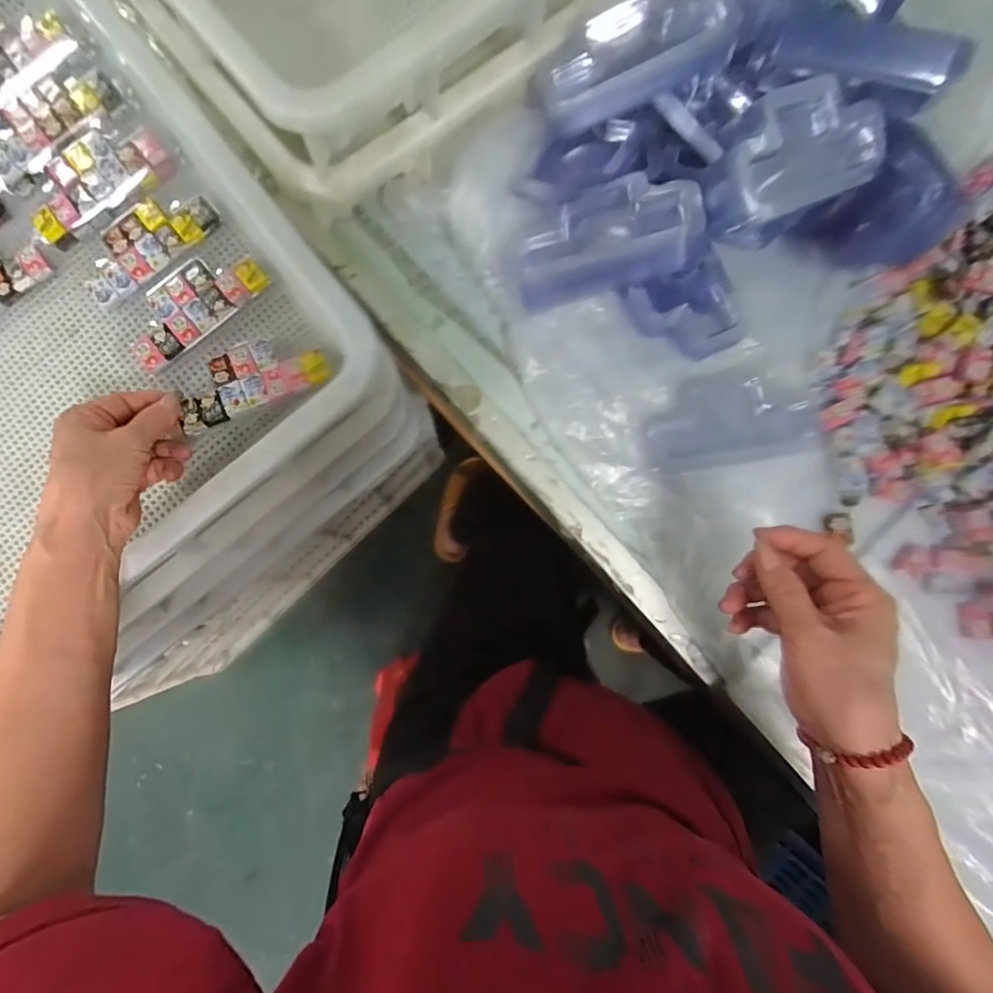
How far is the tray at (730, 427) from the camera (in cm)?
41.2
